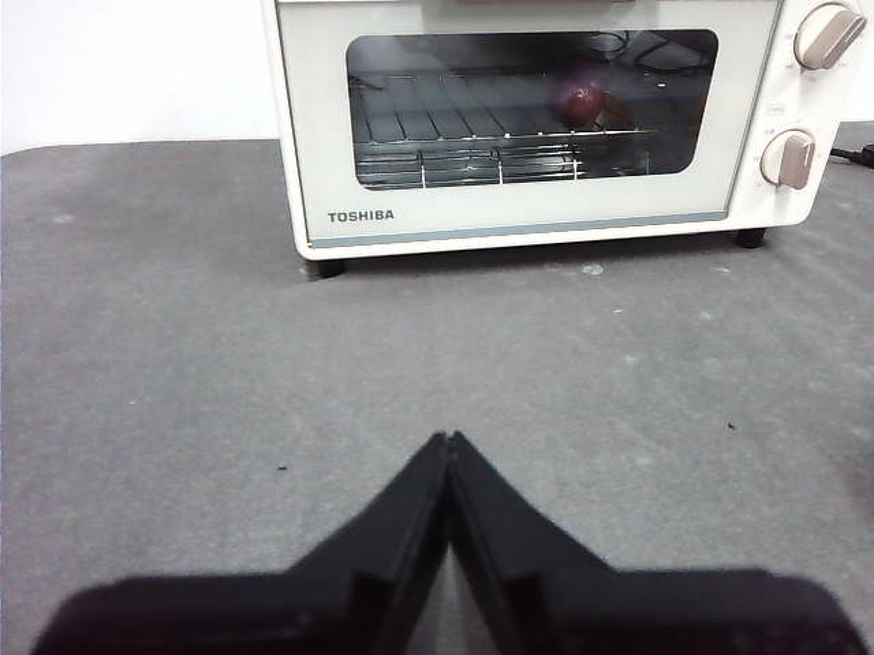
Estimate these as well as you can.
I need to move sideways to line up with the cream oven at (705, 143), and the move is 6.5 inches right.
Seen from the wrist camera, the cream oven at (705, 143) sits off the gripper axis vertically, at 1.6 inches up.
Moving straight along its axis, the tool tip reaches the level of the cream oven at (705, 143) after 12.4 inches.
